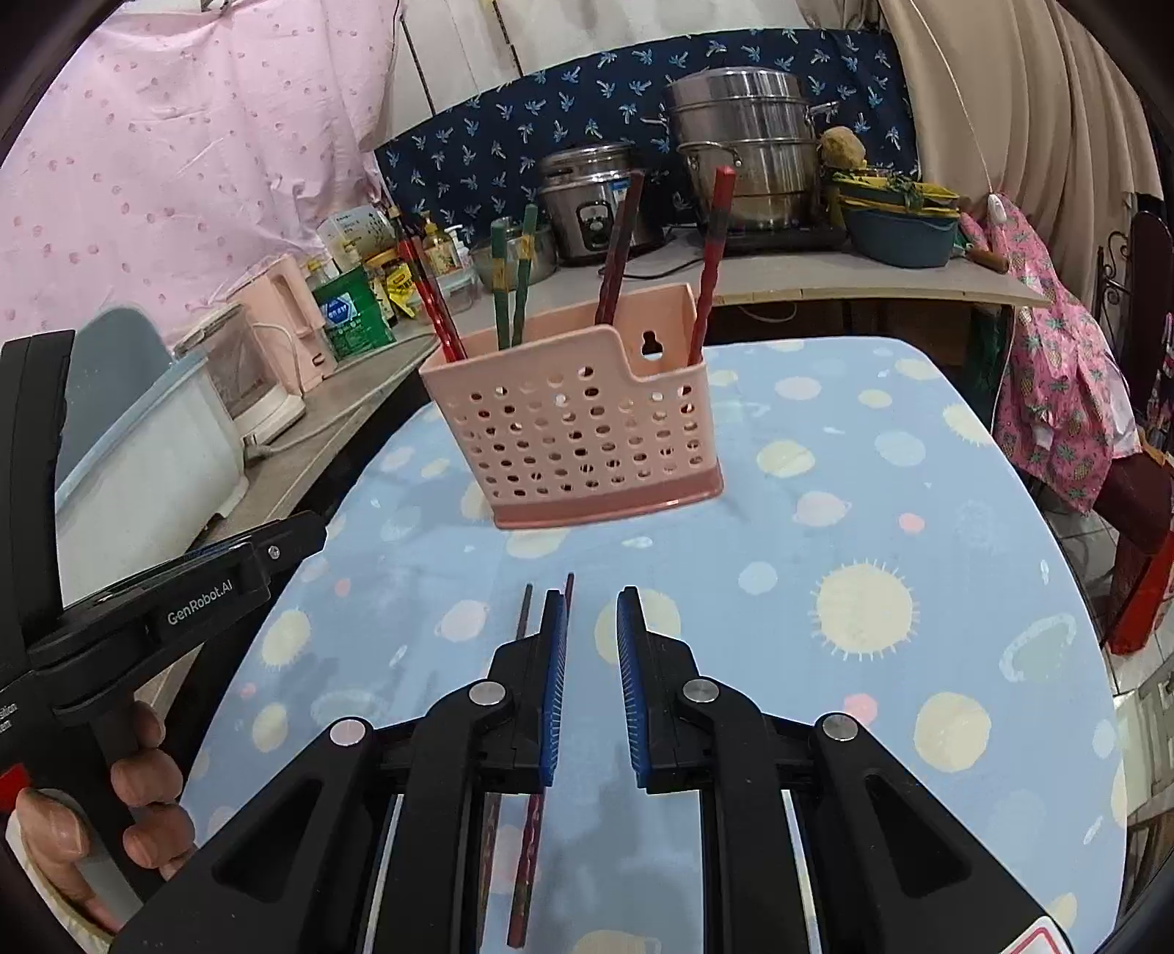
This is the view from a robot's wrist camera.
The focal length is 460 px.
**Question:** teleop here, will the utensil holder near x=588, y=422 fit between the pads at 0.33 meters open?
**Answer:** Yes.

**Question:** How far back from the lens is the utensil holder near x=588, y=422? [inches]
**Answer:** 11.5

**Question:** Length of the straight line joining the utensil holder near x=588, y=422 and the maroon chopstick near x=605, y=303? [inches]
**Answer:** 3.3

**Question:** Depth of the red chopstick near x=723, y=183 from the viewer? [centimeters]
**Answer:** 15.5

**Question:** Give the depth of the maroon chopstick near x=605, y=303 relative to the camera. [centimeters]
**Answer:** 29.2

